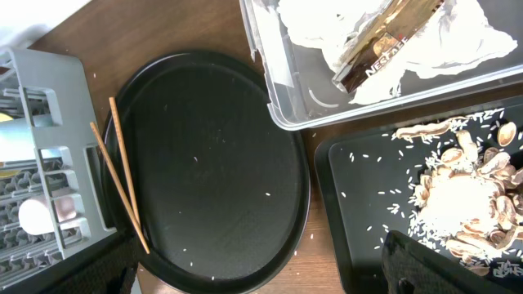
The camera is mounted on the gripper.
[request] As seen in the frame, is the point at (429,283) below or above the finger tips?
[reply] below
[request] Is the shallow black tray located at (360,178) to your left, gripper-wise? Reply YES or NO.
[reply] NO
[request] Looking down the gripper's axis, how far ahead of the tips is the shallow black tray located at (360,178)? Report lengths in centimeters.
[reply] approximately 19.2cm
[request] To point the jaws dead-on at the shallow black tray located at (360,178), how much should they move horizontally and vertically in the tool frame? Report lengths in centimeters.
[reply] right by 11.6cm / down by 8.9cm
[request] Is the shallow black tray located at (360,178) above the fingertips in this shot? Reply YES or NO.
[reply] YES
